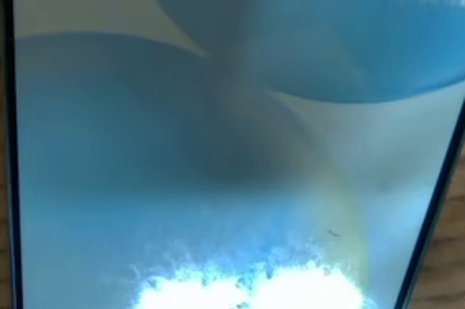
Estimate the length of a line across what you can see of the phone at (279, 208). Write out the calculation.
Real size: about 7.6 cm
Endpoints: (10, 208), (437, 208)
Size in the image = 437 - 10 = 427 px
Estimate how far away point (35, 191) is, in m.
0.094
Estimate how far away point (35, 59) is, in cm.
8.3
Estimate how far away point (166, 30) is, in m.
0.081
